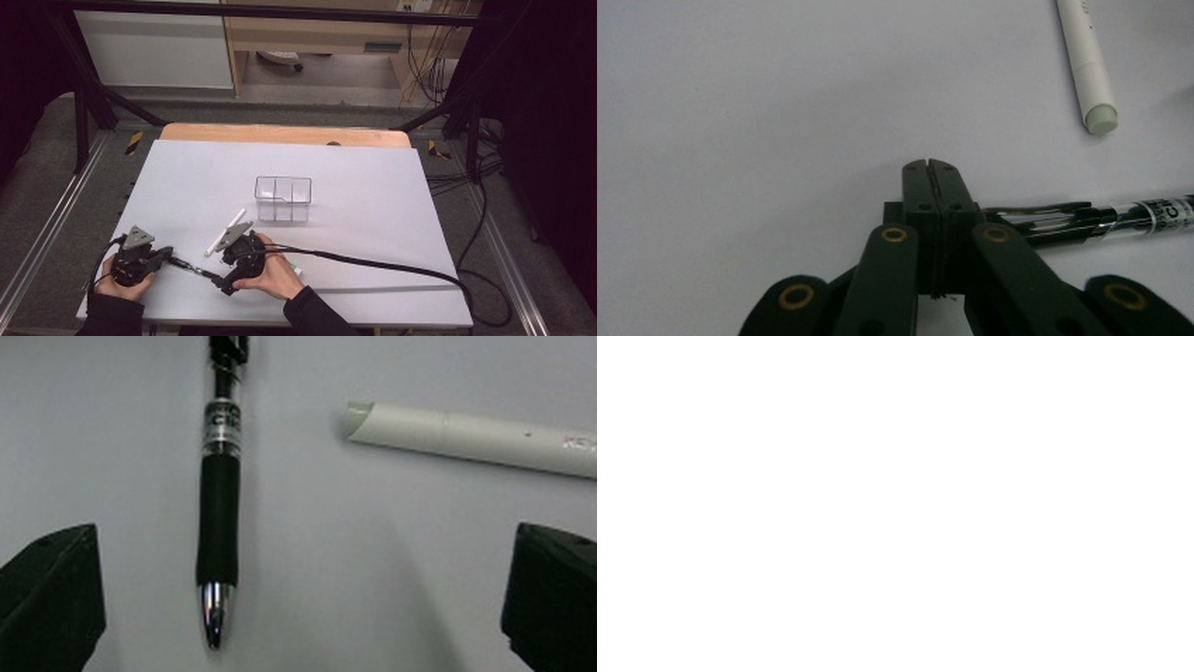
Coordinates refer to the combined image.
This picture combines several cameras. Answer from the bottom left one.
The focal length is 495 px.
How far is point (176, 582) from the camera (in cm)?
13.9
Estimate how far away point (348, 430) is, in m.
0.150
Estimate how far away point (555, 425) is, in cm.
15.4
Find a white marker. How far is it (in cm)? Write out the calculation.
Position in the image: (552, 448)
Endpoints: (538, 471), (544, 429)
Apparent size = sqrt((544 - 538)^2 + (471 - 429)^2) = 42 px
True size ≈ 1.2 cm
Depth = focal length * true size / apparent size = 495 * 1.2 / 42 = 14.1 cm
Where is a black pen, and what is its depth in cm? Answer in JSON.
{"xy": [219, 495], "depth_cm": 14.3}
